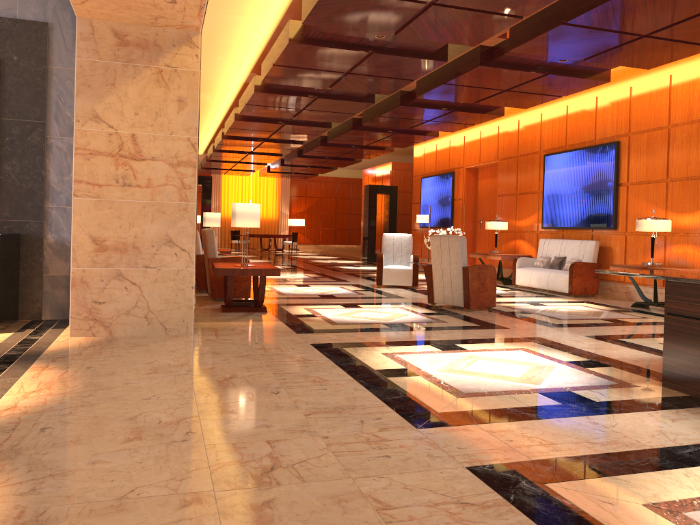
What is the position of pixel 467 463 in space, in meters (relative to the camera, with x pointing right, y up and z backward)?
(0.50, -0.96, -2.59)

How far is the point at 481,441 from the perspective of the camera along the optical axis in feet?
9.39

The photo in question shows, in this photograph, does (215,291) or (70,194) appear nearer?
(70,194)

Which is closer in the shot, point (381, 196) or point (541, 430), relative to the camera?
point (541, 430)

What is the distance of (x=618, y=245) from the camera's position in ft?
32.6

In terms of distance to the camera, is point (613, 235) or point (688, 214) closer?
point (688, 214)

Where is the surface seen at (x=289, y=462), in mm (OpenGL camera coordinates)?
(-254, -942, -2544)

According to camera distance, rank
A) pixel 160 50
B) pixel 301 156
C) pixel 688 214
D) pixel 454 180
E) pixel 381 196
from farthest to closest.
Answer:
pixel 381 196 > pixel 301 156 > pixel 454 180 > pixel 688 214 > pixel 160 50

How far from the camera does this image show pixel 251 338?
5.41 metres

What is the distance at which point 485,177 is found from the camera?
1482cm

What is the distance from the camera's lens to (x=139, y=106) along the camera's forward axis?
5325 millimetres

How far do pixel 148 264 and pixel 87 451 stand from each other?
2.93 meters

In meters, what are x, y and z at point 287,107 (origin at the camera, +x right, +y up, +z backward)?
(-1.18, 2.47, -11.44)

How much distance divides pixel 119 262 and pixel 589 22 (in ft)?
17.5

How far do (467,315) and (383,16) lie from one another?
11.7 feet

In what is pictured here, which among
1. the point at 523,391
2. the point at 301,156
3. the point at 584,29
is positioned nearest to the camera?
the point at 523,391

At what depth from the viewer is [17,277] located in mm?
5927

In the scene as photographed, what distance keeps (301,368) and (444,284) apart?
157 inches

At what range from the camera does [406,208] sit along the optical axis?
2191 centimetres

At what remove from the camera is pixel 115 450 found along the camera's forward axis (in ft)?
8.59

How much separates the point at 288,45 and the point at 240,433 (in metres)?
5.76

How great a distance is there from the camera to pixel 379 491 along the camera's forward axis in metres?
2.28

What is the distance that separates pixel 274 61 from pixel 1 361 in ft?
18.1
